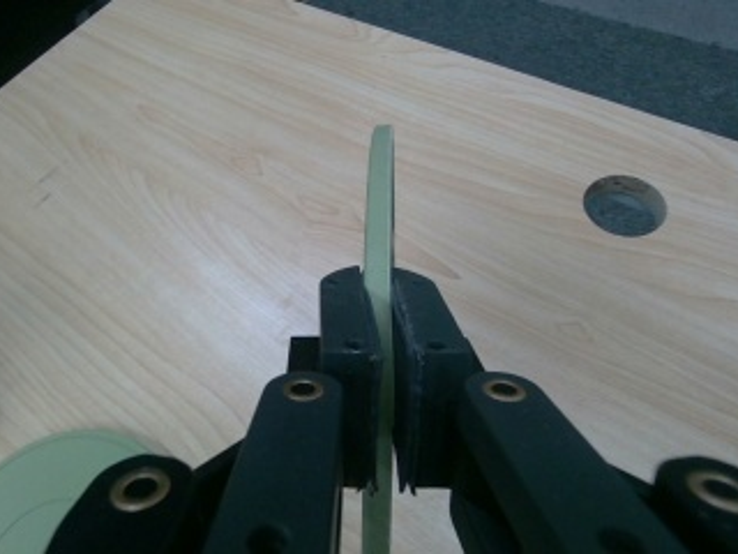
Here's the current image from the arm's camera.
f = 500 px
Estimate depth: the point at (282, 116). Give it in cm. about 41.1 cm
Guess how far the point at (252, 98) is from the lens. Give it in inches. about 16.7 in
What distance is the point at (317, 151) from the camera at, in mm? about 388 mm
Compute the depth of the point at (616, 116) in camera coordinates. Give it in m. about 0.376 m
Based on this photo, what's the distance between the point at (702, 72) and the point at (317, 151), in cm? about 117.2 cm
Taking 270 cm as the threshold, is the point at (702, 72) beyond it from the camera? no
